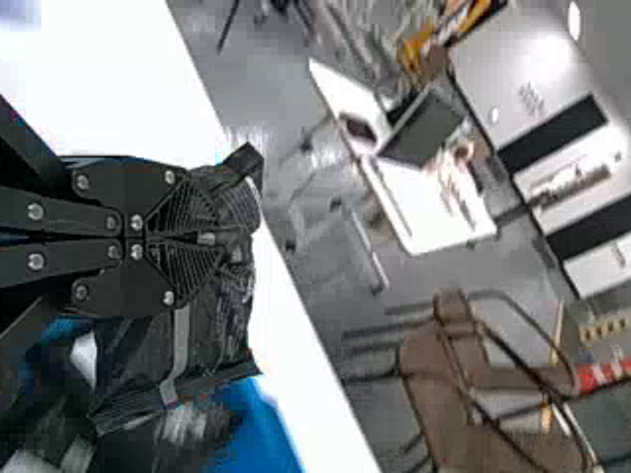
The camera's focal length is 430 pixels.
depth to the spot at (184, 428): 0.281 m
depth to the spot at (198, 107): 0.565 m
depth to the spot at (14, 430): 0.236 m
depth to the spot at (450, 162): 1.816 m
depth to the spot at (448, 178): 1.668 m
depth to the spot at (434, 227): 1.244 m
